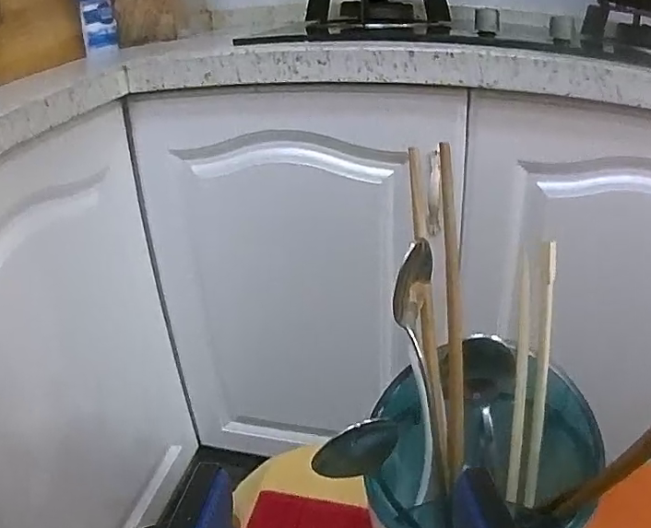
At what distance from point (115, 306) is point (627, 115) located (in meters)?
0.702

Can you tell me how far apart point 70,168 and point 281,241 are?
0.299 m

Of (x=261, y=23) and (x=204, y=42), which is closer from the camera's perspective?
(x=204, y=42)

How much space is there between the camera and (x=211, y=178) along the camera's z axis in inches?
29.77

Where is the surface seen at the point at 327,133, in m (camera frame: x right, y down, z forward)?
(0.002, -0.161, 0.687)

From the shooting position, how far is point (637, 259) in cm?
65.3

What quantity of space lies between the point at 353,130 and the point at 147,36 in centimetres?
57.2

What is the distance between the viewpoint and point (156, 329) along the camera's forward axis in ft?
2.854

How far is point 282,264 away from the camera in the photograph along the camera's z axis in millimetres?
793

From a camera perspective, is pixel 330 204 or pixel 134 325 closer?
pixel 330 204

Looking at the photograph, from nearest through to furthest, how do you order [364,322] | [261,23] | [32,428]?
[32,428], [364,322], [261,23]

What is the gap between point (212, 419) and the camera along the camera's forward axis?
3.261 feet

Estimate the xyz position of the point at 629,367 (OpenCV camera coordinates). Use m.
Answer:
(0.437, 0.136, 0.725)

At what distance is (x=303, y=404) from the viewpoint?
917mm

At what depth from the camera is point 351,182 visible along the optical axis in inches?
27.98

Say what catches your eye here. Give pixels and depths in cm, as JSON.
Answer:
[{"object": "teal divided insert", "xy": [569, 431], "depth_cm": 26.6}]

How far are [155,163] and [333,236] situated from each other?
268mm

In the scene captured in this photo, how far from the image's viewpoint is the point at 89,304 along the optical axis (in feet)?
2.285
